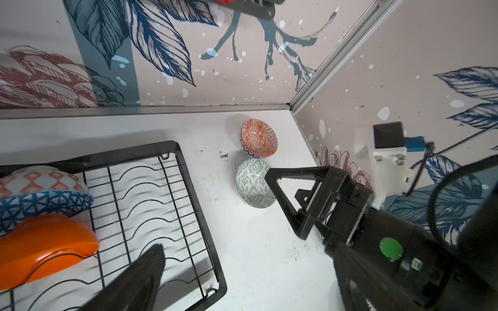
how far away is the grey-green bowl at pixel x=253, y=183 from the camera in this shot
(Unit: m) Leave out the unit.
0.475

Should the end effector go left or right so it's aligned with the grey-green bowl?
right

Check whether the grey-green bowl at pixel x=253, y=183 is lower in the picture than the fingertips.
no

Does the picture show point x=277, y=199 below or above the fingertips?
above

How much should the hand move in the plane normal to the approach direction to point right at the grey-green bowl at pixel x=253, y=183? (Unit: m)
0.019 right; 0.196 down

